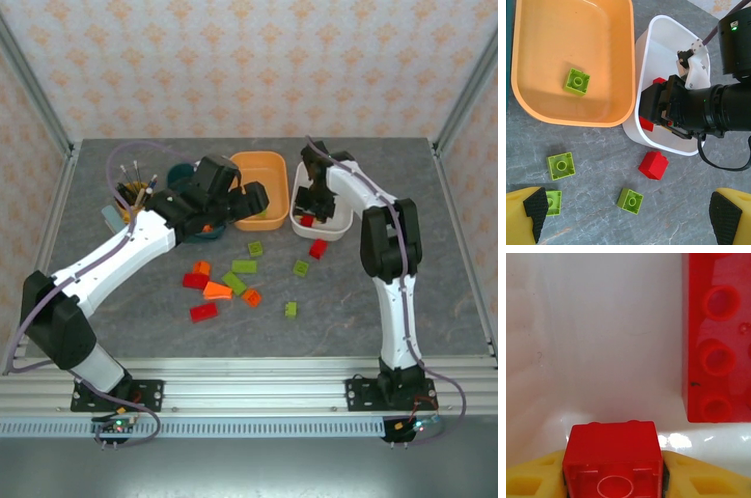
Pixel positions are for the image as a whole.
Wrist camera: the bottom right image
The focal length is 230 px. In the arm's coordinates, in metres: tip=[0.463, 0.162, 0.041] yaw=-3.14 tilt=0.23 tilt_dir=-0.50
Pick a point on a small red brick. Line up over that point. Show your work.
Small red brick: pixel (611, 459)
Spot straight below the gripper: (617, 461)
Error right in the picture ≈ 0.001 m
Error up in the picture ≈ 0.012 m
Picture right, in the arm's axes = (cos(yaw), sin(yaw)) = (cos(-3.14), sin(-3.14)) = (-1.000, -0.002)
Picture up, in the arm's axes = (-sin(yaw), cos(yaw)) = (0.002, -1.000)
Move = error right × picture right + error up × picture up = 0.001 × (-1.000, -0.002) + 0.012 × (0.002, -1.000) = (-0.001, -0.012) m
Target = tip + move = (0.463, 0.162) + (-0.001, -0.012) = (0.462, 0.150) m
Distance to move = √((-0.001)² + (-0.012)²) = 0.012 m
Lined up to begin with (within 0.02 m)? 0.012 < 0.02, so yes
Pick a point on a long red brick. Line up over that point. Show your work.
Long red brick: pixel (743, 323)
Spot straight below the gripper: (617, 461)
Error right in the picture ≈ 0.038 m
Error up in the picture ≈ 0.056 m
Picture right, in the arm's axes = (cos(yaw), sin(yaw)) = (cos(-3.14), sin(-3.14)) = (-1.000, -0.002)
Picture up, in the arm's axes = (-sin(yaw), cos(yaw)) = (0.002, -1.000)
Move = error right × picture right + error up × picture up = 0.038 × (-1.000, -0.002) + 0.056 × (0.002, -1.000) = (-0.038, -0.056) m
Target = tip + move = (0.463, 0.162) + (-0.038, -0.056) = (0.425, 0.106) m
Distance to move = √((-0.038)² + (-0.056)²) = 0.068 m
Lined up to begin with (within 0.02 m)? 0.068 ≥ 0.02, so no
